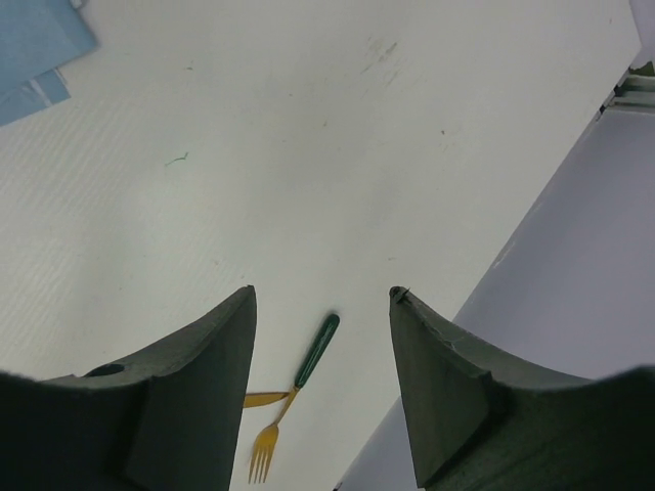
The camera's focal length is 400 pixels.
Q: What's the 3D distance the point at 77,448 to the point at 193,171? No need to be exact.
A: approximately 0.25 m
Q: What's the 3D distance the point at 246,57 to the point at 41,296? No need to be exact.
A: approximately 0.21 m
Q: What's the 3D distance the point at 385,233 to the point at 156,289? No need to be exact.
A: approximately 0.21 m
Q: Can you tell how far the point at 543,160 is from the camera? No need to be exact.
A: approximately 0.46 m
